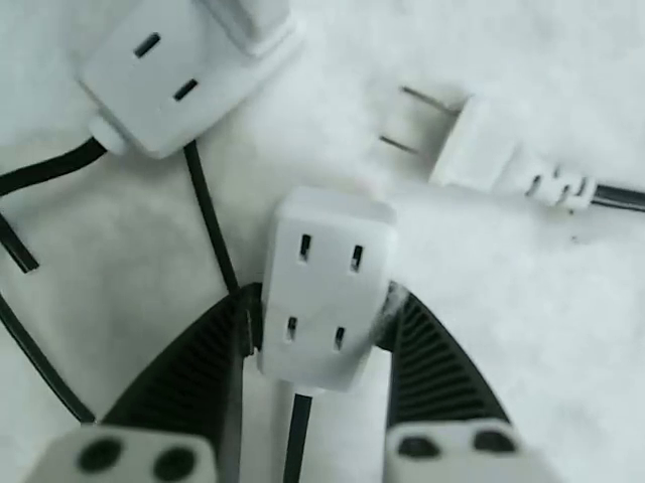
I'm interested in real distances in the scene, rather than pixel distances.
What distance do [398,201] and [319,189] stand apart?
22mm

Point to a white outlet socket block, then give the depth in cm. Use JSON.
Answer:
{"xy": [324, 287], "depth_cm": 11.6}

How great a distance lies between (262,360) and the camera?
0.412 ft

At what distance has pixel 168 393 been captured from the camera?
0.292 ft

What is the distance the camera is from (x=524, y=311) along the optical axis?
12.8 centimetres

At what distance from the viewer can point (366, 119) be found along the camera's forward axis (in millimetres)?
121

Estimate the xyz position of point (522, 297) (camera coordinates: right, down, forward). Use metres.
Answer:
(0.053, 0.015, 0.127)

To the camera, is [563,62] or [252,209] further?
[252,209]

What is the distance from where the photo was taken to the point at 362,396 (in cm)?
14.2

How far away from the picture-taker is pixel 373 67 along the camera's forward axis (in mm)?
118

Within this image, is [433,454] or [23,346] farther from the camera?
[23,346]

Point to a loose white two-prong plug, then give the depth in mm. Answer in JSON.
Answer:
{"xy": [474, 148], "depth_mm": 113}

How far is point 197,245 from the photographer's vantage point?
0.453 feet

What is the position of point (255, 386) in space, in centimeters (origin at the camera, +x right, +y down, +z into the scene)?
(-2.5, 4.7, 14.7)

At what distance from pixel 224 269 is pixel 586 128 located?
0.345ft

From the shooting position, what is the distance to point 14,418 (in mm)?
167

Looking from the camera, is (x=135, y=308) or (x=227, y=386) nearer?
(x=227, y=386)

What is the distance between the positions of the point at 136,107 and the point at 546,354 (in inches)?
5.00

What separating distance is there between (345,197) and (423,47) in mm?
42
